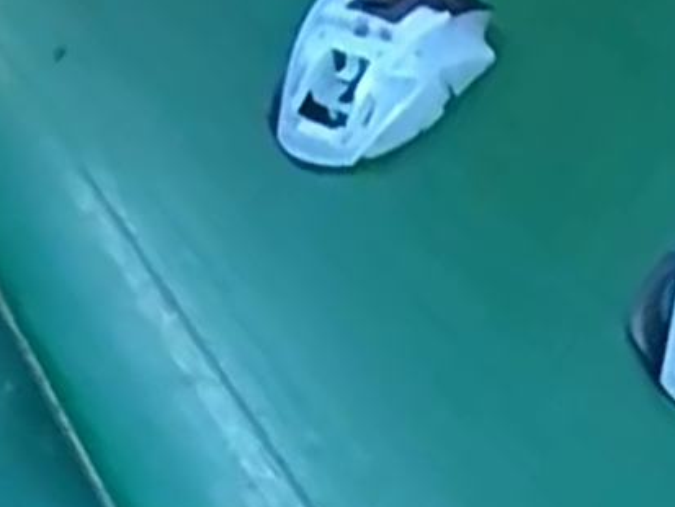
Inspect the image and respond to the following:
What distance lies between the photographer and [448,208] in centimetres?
48.6

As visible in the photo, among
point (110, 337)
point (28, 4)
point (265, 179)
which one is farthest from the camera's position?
point (28, 4)

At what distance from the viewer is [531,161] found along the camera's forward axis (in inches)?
19.26

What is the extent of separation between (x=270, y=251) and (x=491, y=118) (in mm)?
105

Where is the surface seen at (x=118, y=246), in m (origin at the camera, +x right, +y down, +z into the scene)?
(-0.083, -0.003, 0.496)

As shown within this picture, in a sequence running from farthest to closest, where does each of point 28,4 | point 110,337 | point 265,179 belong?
point 28,4 → point 265,179 → point 110,337

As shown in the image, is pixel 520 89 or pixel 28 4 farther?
pixel 28 4

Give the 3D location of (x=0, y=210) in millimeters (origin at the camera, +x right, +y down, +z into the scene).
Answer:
(-133, -17, 518)

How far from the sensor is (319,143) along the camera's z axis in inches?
19.77

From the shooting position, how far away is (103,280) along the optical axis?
48.0 centimetres

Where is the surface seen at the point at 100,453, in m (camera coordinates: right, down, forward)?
(-0.077, 0.065, 0.424)

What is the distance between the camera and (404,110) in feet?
1.654

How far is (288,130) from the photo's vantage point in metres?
0.508

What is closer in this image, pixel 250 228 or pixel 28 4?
pixel 250 228

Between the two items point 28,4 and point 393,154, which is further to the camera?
point 28,4

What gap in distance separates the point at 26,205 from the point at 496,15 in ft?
0.683

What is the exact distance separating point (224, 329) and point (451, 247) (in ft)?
0.289

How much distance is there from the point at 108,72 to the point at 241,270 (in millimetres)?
154

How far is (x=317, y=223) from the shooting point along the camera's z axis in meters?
0.490

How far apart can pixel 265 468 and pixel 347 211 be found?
0.393 feet

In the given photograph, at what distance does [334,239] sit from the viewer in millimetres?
484

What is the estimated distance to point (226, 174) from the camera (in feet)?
1.678

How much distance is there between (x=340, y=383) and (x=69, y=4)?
0.278 metres
